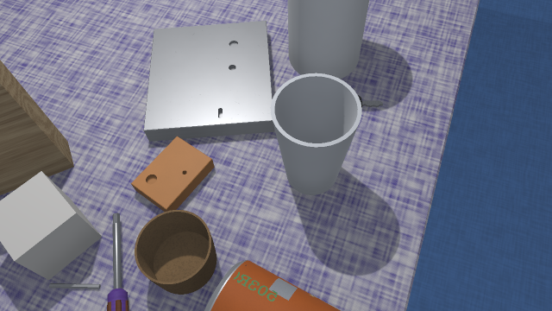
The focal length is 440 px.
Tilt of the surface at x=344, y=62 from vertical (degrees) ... 0
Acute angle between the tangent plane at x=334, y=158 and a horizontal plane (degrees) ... 84
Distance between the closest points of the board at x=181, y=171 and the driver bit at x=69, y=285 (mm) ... 78
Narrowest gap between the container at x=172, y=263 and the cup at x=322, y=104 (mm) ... 80
